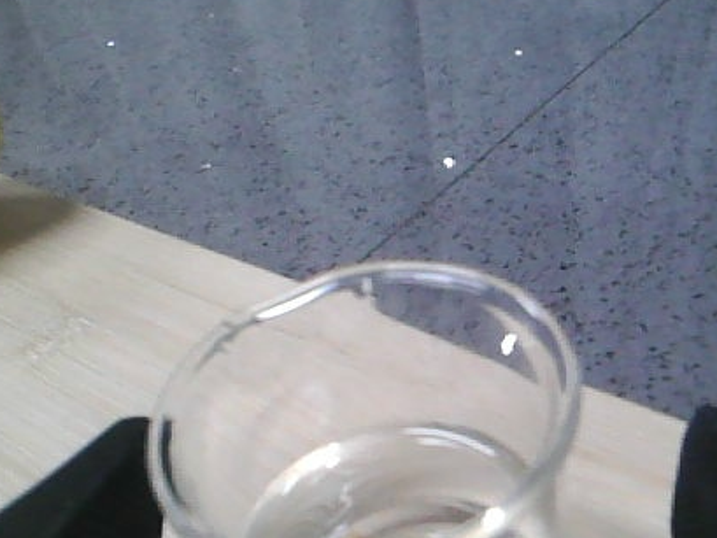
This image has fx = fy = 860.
estimated depth of the spot at pixel [123, 374]: 20.1 centimetres
the spot at pixel [575, 209] distance to camera: 25.9 centimetres
relative depth the spot at pixel [433, 414] wrt the spot at pixel [76, 500]: 2.8 centimetres
Euclidean the spot at pixel [433, 414]–the spot at pixel [589, 111]: 22.2 centimetres
the spot at pixel [279, 37] distance from viewpoint: 43.1 centimetres
distant one of the spot at pixel [589, 111], the spot at pixel [637, 270]: the spot at pixel [589, 111]
the spot at pixel [76, 500] to the spot at pixel [123, 374] dist: 11.2 centimetres
Distance (the spot at pixel [279, 37], the spot at pixel [575, 209]): 22.4 centimetres
